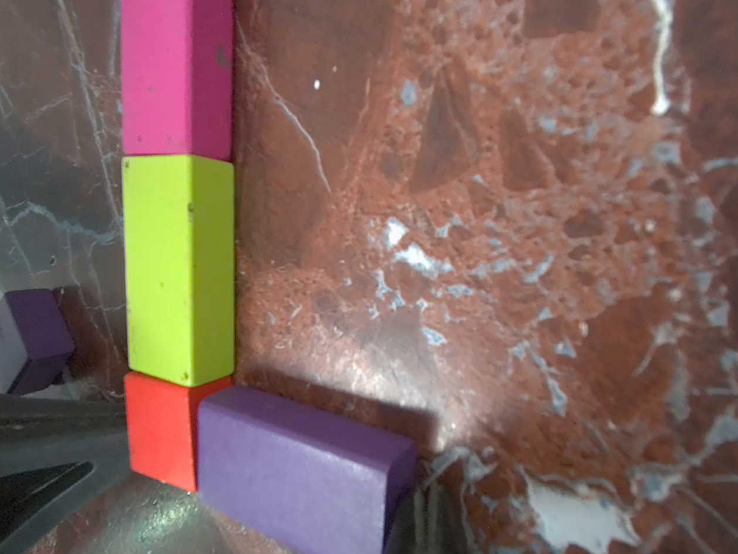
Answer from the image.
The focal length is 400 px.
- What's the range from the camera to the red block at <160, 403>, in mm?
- 116 mm
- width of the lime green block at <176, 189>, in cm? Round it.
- 3 cm
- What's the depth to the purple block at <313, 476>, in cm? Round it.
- 9 cm
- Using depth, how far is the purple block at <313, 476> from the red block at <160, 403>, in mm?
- 56 mm
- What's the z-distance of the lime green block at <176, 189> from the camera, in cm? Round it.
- 11 cm
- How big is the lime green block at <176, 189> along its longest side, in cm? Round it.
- 6 cm
